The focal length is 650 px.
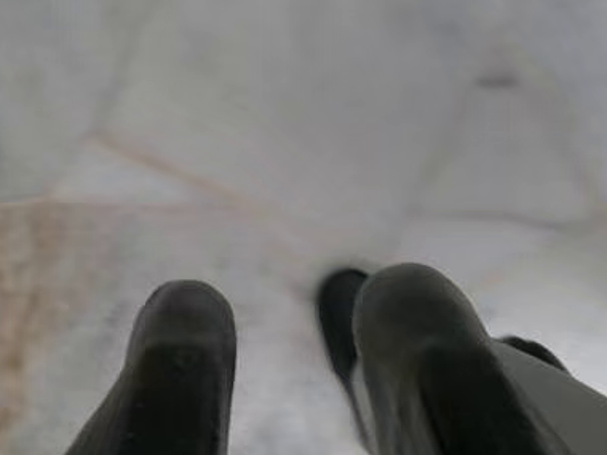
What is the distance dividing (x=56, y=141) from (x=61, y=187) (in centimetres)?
4.6

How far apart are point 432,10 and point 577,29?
0.13 m

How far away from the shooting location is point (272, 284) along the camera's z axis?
640 mm

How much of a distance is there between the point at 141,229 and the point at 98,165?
0.251 feet

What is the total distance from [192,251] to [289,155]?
134mm

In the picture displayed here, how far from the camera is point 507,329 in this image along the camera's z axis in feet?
2.08

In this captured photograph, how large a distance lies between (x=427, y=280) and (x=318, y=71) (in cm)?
52.8

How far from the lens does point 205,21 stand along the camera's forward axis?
0.63 metres

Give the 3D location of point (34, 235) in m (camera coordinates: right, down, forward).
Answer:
(-0.278, 0.008, 0.650)

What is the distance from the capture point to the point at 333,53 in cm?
62.4

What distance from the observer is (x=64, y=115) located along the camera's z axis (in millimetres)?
638

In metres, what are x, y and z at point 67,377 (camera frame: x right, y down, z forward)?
(-0.250, 0.159, 0.661)

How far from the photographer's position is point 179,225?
2.105 feet

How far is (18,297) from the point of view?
0.66m

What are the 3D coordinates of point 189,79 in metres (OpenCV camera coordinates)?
(-0.111, -0.142, 0.631)

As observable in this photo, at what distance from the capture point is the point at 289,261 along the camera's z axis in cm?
63.8

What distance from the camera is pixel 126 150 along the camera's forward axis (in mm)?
638

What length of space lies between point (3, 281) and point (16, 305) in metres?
0.03
